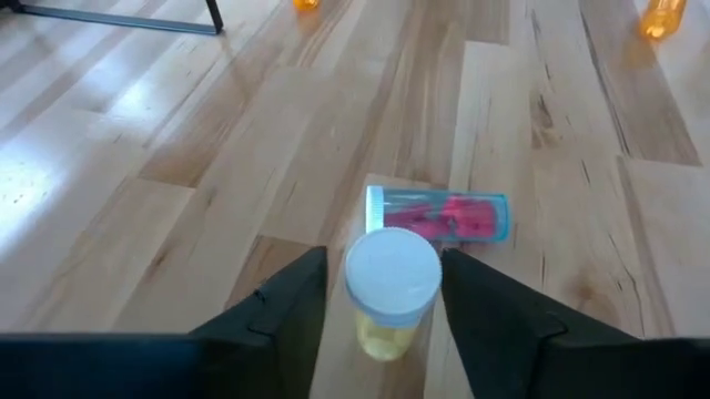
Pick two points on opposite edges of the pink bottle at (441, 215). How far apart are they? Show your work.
Physical span ≈ 6.4 cm
Opposite edges: (367, 209), (510, 221)
Span in the image = √((510 − 367)² + (221 − 209)²) = 144 px
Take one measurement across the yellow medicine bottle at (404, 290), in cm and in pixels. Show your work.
Physical span ≈ 2.4 cm
Opposite edges: (352, 302), (441, 282)
Span in the image = √((441 − 352)² + (302 − 282)²) = 91 px
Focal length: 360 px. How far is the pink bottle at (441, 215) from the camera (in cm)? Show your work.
Distance from the camera = focal length × physical span / span in the image = 360 × 6.4 / 144 = 16.0 cm
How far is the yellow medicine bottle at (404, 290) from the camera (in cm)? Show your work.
Distance from the camera = focal length × physical span / span in the image = 360 × 2.4 / 91 = 9.5 cm
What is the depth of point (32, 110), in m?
0.240
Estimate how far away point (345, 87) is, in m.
0.244
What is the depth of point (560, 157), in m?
0.201
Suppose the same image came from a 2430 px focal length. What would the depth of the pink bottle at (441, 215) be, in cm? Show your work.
Distance from the camera = focal length × physical span / span in the image = 2430 × 6.4 / 144 = 108.0 cm
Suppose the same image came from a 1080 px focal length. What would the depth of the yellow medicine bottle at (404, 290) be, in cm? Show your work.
Distance from the camera = focal length × physical span / span in the image = 1080 × 2.4 / 91 = 28.5 cm
